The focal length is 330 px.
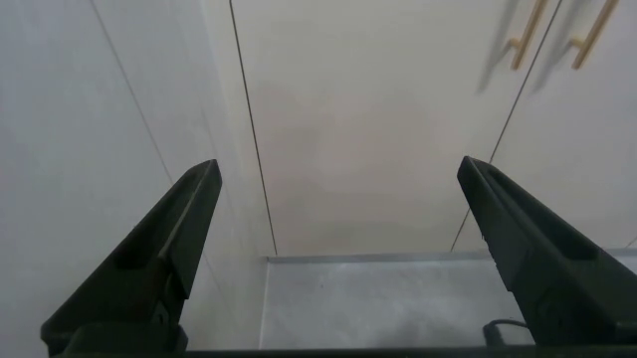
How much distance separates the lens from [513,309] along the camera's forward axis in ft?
2.549

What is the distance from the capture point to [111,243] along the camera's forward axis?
21.8 cm

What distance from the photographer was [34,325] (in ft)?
0.529

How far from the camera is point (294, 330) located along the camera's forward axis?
2.399 feet
